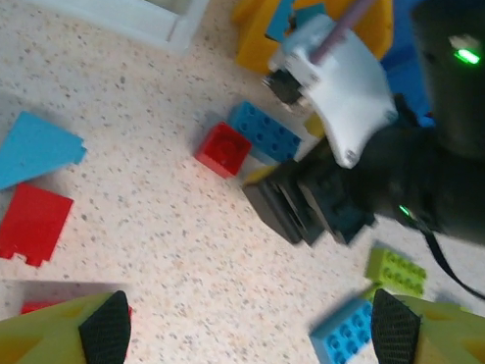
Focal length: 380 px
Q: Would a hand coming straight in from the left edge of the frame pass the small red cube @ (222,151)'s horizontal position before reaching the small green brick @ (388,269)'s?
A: Yes
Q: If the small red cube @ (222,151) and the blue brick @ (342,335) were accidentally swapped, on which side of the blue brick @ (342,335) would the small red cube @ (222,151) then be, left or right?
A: Right
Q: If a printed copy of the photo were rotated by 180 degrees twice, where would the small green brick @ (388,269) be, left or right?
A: Right
